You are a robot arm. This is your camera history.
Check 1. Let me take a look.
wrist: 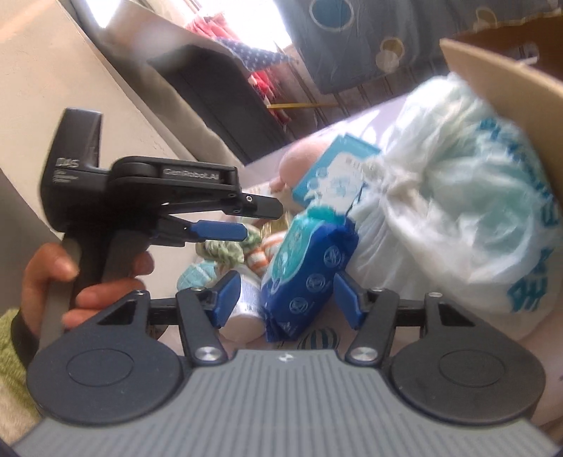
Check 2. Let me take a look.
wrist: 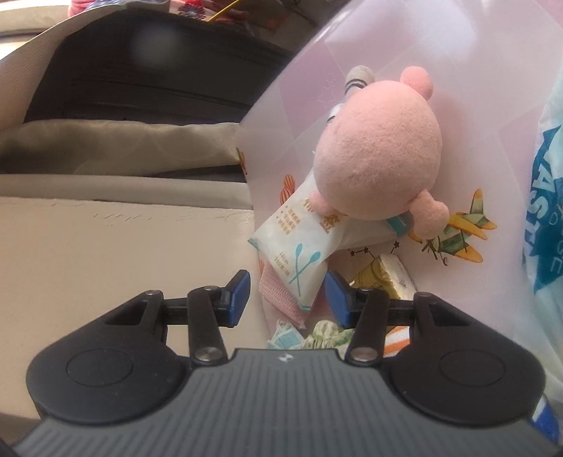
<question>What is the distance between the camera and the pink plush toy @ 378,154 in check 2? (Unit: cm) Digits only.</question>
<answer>14.0</answer>
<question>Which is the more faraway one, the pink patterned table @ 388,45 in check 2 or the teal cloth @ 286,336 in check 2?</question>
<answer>teal cloth</answer>
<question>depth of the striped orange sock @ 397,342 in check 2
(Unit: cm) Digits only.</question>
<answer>16.5</answer>
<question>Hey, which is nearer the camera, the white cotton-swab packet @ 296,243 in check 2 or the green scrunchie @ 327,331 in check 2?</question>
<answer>green scrunchie</answer>
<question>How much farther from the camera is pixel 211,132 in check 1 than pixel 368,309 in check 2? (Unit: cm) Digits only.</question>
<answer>47.9</answer>
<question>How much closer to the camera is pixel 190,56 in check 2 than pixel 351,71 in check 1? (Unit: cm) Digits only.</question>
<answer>71.8</answer>
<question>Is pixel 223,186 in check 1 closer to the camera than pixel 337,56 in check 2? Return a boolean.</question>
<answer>True</answer>
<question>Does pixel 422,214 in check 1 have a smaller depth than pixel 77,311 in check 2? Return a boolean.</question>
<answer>True</answer>
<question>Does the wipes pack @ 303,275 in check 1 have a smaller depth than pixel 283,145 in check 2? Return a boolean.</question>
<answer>True</answer>
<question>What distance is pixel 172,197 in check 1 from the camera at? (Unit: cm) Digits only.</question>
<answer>14.9</answer>
